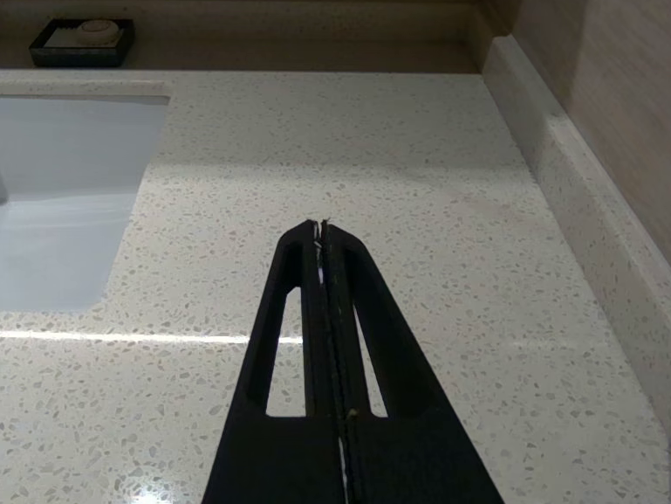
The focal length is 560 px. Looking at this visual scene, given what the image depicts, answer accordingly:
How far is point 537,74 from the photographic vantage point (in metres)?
0.461

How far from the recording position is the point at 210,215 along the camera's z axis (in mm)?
388

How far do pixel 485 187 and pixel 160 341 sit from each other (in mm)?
255

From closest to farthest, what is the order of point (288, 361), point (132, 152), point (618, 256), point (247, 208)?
1. point (288, 361)
2. point (618, 256)
3. point (247, 208)
4. point (132, 152)

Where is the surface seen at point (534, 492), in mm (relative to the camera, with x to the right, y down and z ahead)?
(87, 107, 256)

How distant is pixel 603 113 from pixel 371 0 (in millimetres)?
315

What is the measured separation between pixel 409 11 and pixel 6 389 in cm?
52.0

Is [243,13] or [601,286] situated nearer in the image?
[601,286]

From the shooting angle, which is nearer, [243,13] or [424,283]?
[424,283]

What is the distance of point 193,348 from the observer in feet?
0.978

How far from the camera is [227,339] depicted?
30.6 cm

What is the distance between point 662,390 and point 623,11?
0.725 feet

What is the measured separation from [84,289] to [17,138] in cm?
18.7

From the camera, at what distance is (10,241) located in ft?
1.805

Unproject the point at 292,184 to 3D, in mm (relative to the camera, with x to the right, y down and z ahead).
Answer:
(-33, -50, 416)

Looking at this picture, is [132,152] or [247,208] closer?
[247,208]

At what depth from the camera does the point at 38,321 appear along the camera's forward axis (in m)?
0.306

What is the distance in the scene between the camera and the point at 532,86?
1.473 feet

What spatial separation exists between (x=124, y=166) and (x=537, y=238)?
40.8 cm

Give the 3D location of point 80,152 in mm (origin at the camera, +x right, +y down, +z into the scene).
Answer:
(-265, -104, 560)

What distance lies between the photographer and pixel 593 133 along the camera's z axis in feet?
1.253

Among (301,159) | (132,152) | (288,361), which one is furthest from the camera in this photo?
(132,152)

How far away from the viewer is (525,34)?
0.490 m
